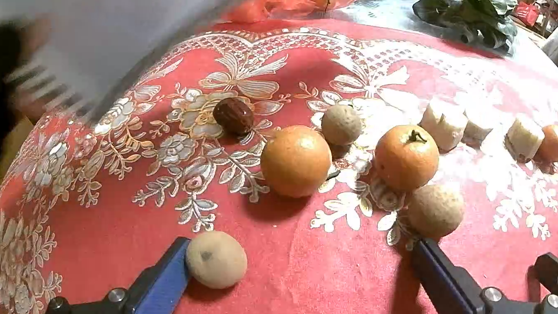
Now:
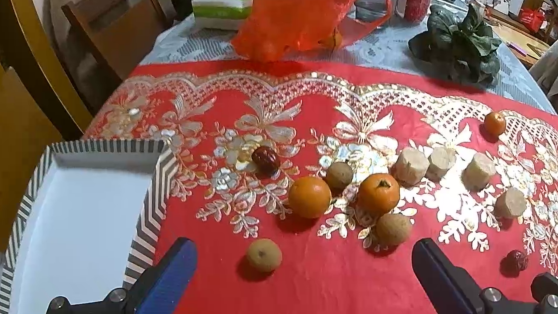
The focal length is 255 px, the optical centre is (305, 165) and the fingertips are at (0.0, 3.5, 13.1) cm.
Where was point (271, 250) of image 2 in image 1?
[223, 250]
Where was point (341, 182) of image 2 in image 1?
[345, 134]
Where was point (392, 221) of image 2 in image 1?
[435, 195]
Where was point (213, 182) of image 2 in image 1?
[160, 153]
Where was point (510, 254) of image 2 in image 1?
out of view
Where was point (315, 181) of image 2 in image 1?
[306, 133]
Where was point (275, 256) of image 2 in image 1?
[230, 262]
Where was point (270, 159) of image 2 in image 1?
[239, 115]
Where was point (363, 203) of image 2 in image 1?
[384, 173]
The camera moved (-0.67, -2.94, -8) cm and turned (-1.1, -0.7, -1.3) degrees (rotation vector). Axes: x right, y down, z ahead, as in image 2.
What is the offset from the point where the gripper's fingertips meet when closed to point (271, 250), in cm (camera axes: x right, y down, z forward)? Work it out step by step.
Match in image 1: (223, 250)
Lens distortion: small
Corrected for the turn = (223, 250) rotated by (1.1, 0.7, 1.3) degrees = (225, 242)
Shift in x = 225 - 271 = -46 px
Pixels from centre = 225 - 305 = -80 px
Depth = (focal length · move right - pixels from centre · move ahead) / shift = (255 · (-0.67) - (-80) · (-8)) / (-46) = (-170.85 - 640) / (-46) = -810.85 / (-46) = 17.6 cm
Right of the camera ≈ -2.4 cm
Down from the camera ≈ 6.1 cm
Offset = (right, down, depth) - fingertips = (-2.4, 6.1, 17.6) - (0.0, 3.5, 13.1) = (-2.4, 2.6, 4.5) cm
Between the fingers? no
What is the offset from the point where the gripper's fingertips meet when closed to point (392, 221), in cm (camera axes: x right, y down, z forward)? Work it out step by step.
Match in image 1: (435, 195)
Lens distortion: large, but it has little effect on this depth
Corrected for the turn = (435, 195) rotated by (1.1, 0.7, 1.3) degrees = (438, 193)
Shift in x = 438 - 392 = 46 px
Pixels from centre = 438 - 305 = 133 px
Depth = (focal length · move right - pixels from centre · move ahead) / shift = (255 · (-0.67) - 133 · (-8)) / 46 = (-170.85 - (-1064)) / 46 = 893.15 / 46 = 19.4 cm
Right of the camera ≈ 7.0 cm
Down from the camera ≈ 4.5 cm
Offset = (right, down, depth) - fingertips = (7.0, 4.5, 19.4) - (0.0, 3.5, 13.1) = (7.0, 1.0, 6.3) cm
Between the fingers? no
